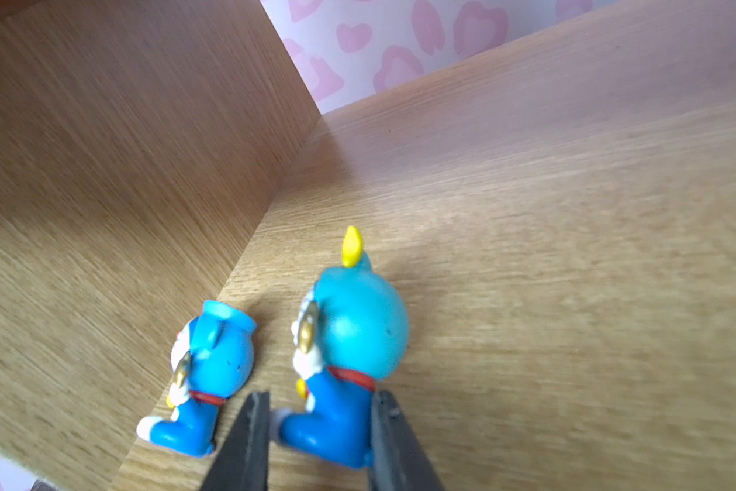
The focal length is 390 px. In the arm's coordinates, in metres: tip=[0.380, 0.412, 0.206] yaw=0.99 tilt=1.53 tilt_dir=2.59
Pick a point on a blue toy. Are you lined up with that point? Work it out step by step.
Blue toy: pixel (358, 325)
Where the gripper would land if it went straight down: (319, 415)
Gap right in the image ~ 0.015 m
Gap up in the image ~ 0.016 m
Image right, in the arm's axes = (cos(yaw), sin(yaw)) = (cos(0.99), sin(0.99)) = (0.549, 0.836)
Image up, in the arm's axes = (-sin(yaw), cos(yaw)) = (-0.836, 0.549)
Move = gap right * image right + gap up * image up = 0.015 * (0.549, 0.836) + 0.016 * (-0.836, 0.549) = (-0.005, 0.021) m
Goal = tip + move = (0.380, 0.412) + (-0.005, 0.021) = (0.375, 0.433) m
Distance to move = sqrt((-0.005)**2 + 0.021**2) = 0.022 m
Lined up (within 0.02 m)? 0.022 >= 0.02, so no
